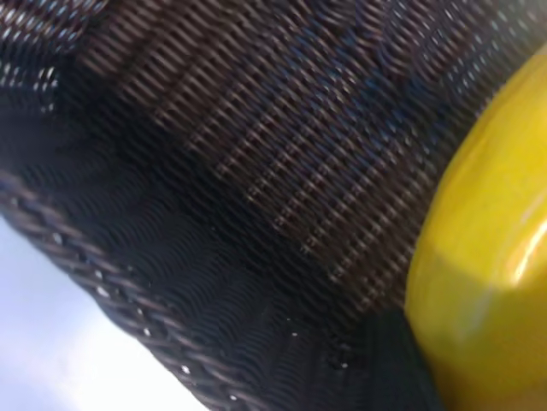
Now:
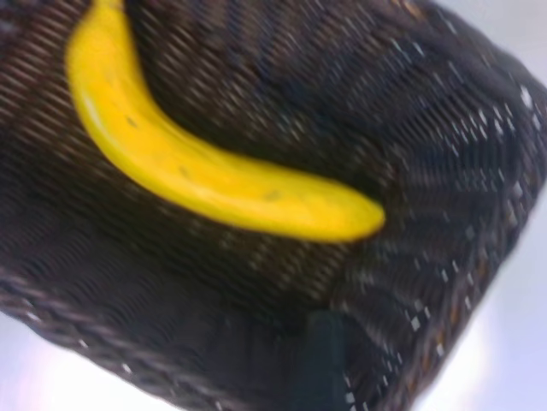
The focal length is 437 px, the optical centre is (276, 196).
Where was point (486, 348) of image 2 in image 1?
out of view
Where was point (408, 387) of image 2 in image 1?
out of view
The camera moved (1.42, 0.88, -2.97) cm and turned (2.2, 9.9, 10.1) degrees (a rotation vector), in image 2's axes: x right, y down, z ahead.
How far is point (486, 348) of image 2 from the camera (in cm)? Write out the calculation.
Same point in image 1: out of view, so can't triangulate
Depth: about 33.1 cm
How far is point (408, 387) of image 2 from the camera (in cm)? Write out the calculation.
Same point in image 1: out of view, so can't triangulate
Depth: about 21.3 cm
